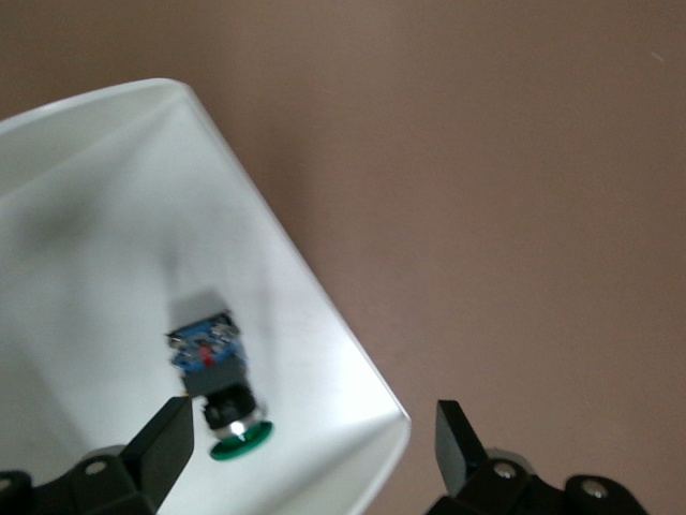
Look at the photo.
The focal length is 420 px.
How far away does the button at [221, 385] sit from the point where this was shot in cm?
~25.4 cm
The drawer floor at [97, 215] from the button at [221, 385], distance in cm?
~12.8 cm
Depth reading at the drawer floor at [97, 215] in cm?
~25.0 cm
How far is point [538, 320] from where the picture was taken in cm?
~36.9 cm
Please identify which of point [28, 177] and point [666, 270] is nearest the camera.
point [28, 177]
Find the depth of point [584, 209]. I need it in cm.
~37.2 cm
